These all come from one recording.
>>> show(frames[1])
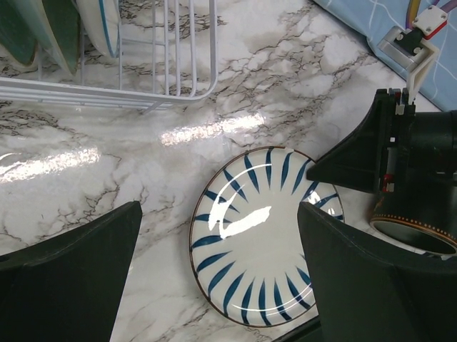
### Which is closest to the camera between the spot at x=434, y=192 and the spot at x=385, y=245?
The spot at x=385, y=245.

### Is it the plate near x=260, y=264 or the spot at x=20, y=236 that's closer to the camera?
The spot at x=20, y=236.

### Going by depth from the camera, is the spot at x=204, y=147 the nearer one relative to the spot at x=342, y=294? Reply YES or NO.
NO.

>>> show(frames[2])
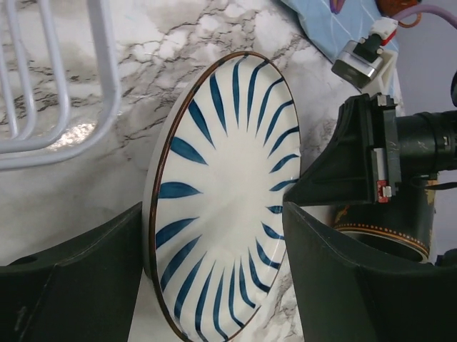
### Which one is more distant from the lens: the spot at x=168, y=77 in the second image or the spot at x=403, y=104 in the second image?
The spot at x=403, y=104 in the second image.

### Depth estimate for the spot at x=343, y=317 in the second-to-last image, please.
About 91 mm.

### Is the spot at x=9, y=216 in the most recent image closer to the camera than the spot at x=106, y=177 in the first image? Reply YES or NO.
YES.

